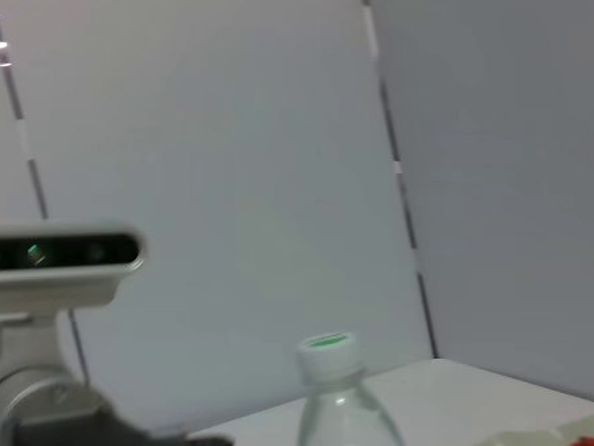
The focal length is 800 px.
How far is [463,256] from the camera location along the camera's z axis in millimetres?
881

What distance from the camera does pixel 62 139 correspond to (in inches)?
33.01

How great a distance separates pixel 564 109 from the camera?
0.703 meters

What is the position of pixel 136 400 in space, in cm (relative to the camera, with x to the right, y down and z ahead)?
(-17.5, 19.4, 86.5)

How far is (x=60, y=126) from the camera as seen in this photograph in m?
0.838

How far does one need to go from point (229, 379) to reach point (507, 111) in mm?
413

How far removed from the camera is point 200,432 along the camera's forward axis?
87.1cm

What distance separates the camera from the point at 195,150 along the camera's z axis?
2.897 feet

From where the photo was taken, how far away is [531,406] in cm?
75.6

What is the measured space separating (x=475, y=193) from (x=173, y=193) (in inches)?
12.65

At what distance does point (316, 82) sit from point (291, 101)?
0.037 metres

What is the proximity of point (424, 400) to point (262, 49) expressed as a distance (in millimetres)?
421

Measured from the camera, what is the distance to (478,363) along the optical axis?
0.902 m

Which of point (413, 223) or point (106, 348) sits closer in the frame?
point (106, 348)

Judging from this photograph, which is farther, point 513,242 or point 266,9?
point 266,9

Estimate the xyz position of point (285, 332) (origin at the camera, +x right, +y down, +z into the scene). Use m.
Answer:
(-0.014, 0.127, 0.919)

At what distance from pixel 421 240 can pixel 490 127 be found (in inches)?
7.77

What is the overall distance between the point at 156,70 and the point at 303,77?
0.548ft

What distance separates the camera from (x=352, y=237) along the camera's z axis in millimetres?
943

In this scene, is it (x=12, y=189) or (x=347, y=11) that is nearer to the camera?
(x=12, y=189)

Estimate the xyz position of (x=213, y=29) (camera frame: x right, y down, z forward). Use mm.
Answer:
(-92, -211, 889)
